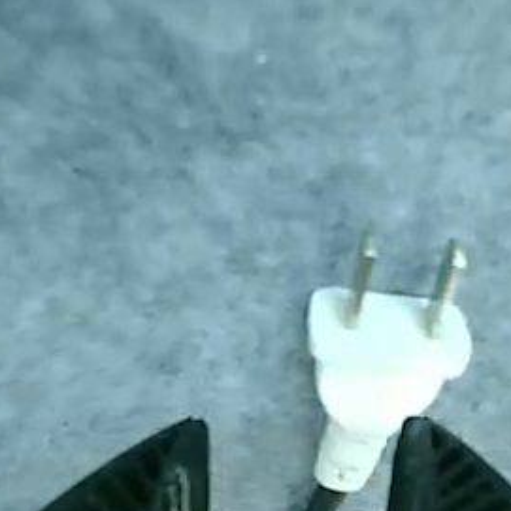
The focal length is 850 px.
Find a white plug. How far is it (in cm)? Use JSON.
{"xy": [387, 351], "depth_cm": 13.2}
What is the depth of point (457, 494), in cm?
10.8
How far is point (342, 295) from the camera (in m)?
0.13
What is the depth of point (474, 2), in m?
0.11
